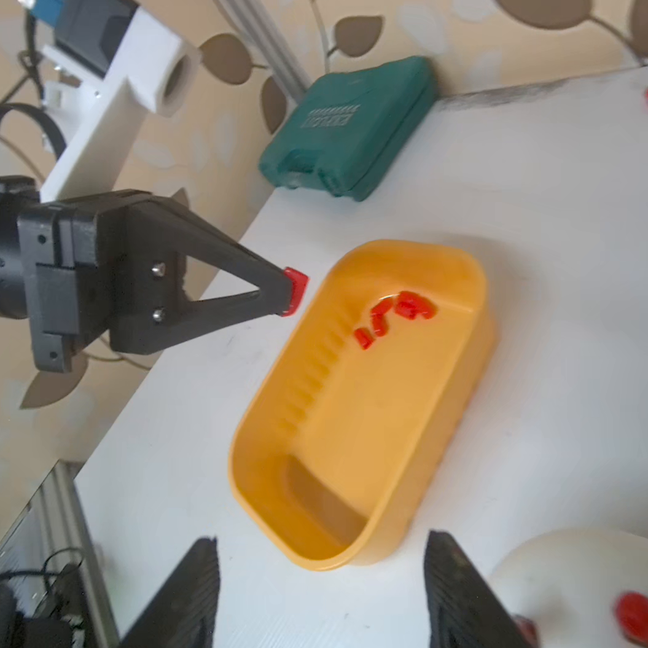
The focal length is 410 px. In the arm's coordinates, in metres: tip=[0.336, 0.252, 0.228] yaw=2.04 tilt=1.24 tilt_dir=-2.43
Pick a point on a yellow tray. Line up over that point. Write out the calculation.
Yellow tray: at (352, 417)
Spot straight below the gripper: (536, 646)
Gap right in the image ≈ -0.107 m
Gap up in the image ≈ 0.165 m
Image right, in the arm's axes = (cos(yaw), sin(yaw)) = (cos(2.04), sin(2.04)) = (-0.452, 0.892)
Image up, in the arm's axes = (-sin(yaw), cos(yaw)) = (-0.892, -0.452)
Move = gap right × image right + gap up × image up = -0.107 × (-0.452, 0.892) + 0.165 × (-0.892, -0.452) = (-0.099, -0.170) m
Target = tip + move = (0.336, 0.252) + (-0.099, -0.170) = (0.237, 0.082) m
Length of the move = √((-0.099)² + (-0.170)²) = 0.197 m
Lined up already (within 0.02 m)? 0.197 ≥ 0.02, so no
